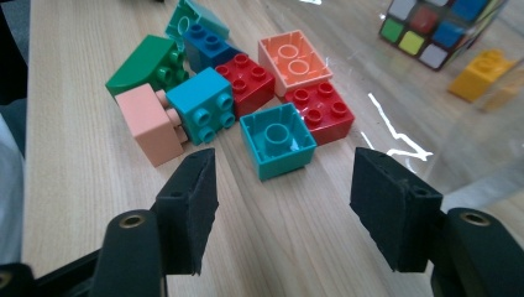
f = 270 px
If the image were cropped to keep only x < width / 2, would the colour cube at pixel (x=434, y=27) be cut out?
yes
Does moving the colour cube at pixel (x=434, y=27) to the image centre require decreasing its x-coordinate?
yes
